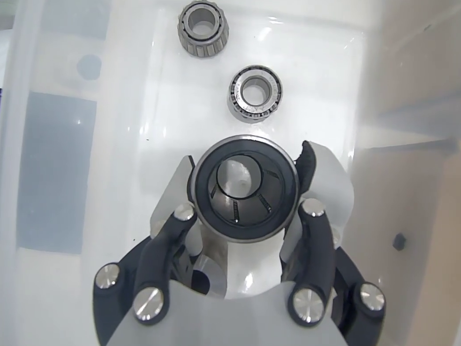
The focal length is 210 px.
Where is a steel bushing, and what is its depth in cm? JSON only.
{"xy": [202, 27], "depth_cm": 15.4}
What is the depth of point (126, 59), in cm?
16.1
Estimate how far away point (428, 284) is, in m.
0.09
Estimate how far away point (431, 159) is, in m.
0.10
